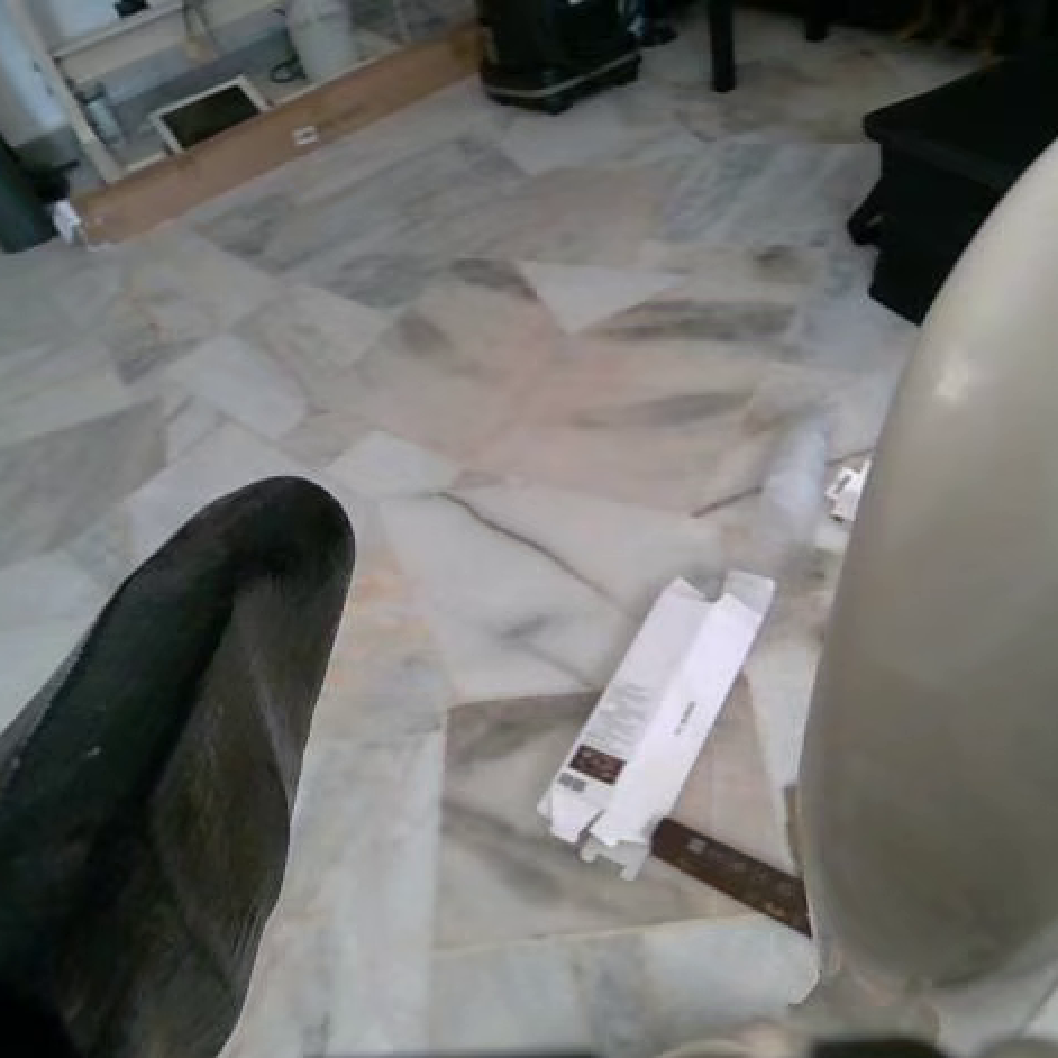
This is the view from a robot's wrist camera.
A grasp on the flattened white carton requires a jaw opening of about 10.7 centimetres.
